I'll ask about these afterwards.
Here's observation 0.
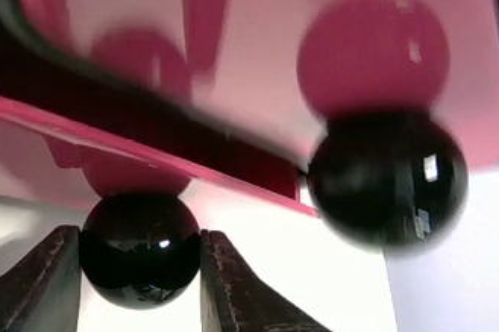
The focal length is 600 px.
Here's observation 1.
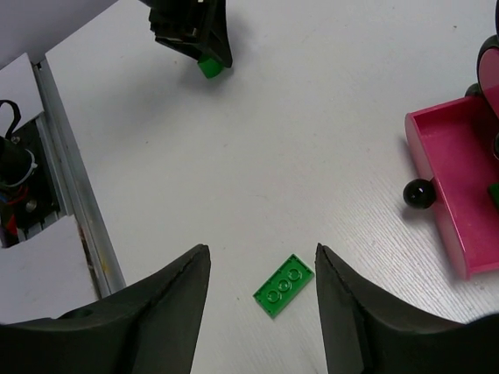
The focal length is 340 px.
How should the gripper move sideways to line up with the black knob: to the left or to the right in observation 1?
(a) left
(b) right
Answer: (b)
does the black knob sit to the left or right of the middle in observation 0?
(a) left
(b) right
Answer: (a)
